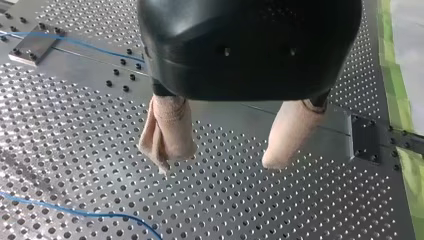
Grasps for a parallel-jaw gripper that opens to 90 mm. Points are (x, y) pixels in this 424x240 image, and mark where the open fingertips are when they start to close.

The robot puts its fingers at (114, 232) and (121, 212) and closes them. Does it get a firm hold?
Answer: No

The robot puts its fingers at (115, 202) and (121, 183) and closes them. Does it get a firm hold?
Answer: No

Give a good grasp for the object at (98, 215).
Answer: [[78, 226], [86, 205]]

